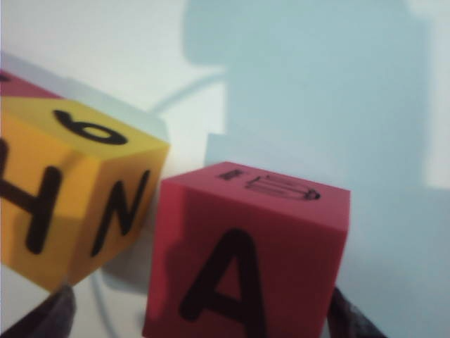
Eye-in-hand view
Operator check: the pink block seen at 13,86 left or right of TCP? Left
How far ahead along the tool axis is the pink block seen at 13,86 from the TCP? 0.06 m
What vertical jog, in the gripper's own frame, puts the fingertips in line with the pink block seen at 13,86? 0.04 m up
